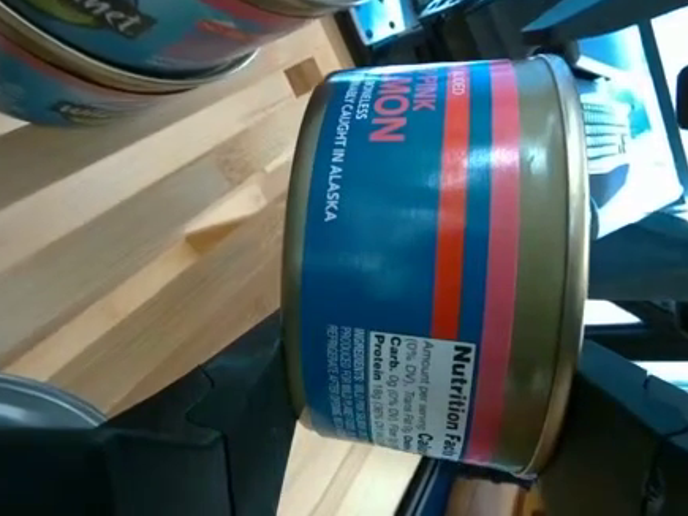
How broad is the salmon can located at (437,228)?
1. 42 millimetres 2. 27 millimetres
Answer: 1. 42 millimetres
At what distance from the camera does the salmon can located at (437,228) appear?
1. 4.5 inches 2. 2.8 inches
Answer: 2. 2.8 inches
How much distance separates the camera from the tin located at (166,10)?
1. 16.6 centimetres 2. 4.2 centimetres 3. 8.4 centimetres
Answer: 3. 8.4 centimetres
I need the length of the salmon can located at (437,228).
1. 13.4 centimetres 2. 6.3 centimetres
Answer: 2. 6.3 centimetres
